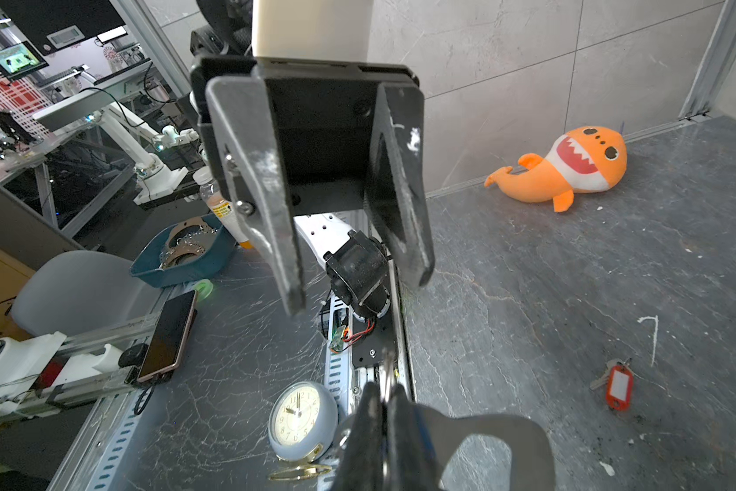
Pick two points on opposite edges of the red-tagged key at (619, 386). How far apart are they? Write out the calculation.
Physical size ~ 4.9 cm
Edge pixels: (616, 409), (623, 365)
Apparent size = sqrt((623 - 616)**2 + (409 - 365)**2) = 45 px
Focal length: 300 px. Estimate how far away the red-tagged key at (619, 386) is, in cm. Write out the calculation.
Depth = focal length * physical size / apparent size = 300 * 4.9 / 45 = 32.7 cm
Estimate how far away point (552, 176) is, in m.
0.535
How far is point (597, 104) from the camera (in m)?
0.658
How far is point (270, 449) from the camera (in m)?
0.408
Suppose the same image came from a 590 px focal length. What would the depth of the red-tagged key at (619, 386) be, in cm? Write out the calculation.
Depth = focal length * physical size / apparent size = 590 * 4.9 / 45 = 64.2 cm
